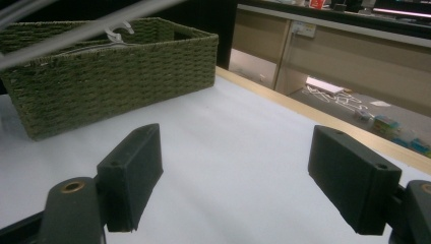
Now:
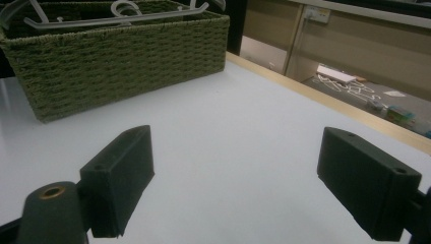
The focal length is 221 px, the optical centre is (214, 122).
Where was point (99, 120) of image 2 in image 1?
[91, 137]
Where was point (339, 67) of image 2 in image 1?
[326, 79]
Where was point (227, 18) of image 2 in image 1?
[215, 37]
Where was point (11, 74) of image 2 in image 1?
[5, 92]
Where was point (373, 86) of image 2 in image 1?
[360, 97]
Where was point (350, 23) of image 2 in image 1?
[335, 38]
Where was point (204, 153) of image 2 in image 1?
[195, 168]
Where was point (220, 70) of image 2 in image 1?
[210, 85]
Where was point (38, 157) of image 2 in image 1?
[29, 175]
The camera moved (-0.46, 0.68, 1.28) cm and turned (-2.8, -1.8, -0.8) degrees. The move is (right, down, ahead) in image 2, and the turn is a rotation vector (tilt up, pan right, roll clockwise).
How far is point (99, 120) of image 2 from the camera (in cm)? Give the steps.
Match in image 1: (91, 137)
Lens distortion: small
With the camera's turn undone = (91, 137) rotated by (2.8, 1.8, 0.8) degrees = (100, 124)
Disparity in y = 124 - 120 = 4 px, too small to triangulate
Depth by eye ≈ 34.1 cm
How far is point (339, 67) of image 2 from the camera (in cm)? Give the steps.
Match in image 1: (326, 79)
Lens distortion: small
With the camera's turn undone = (326, 79) rotated by (2.8, 1.8, 0.8) degrees = (337, 69)
Disparity in x = 337 - 339 = -2 px, too small to triangulate
Depth by eye ≈ 157.6 cm
